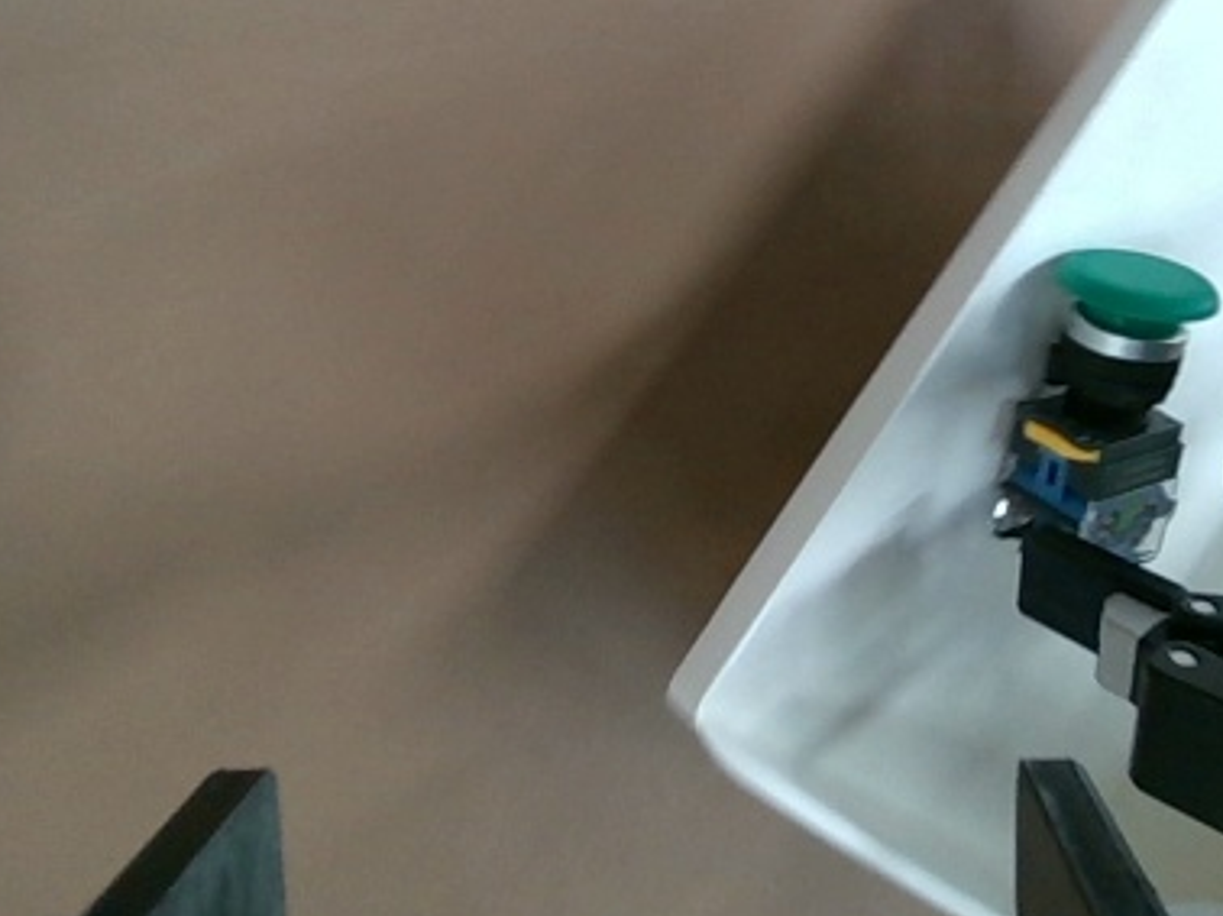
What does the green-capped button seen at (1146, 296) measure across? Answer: 1.3 in.
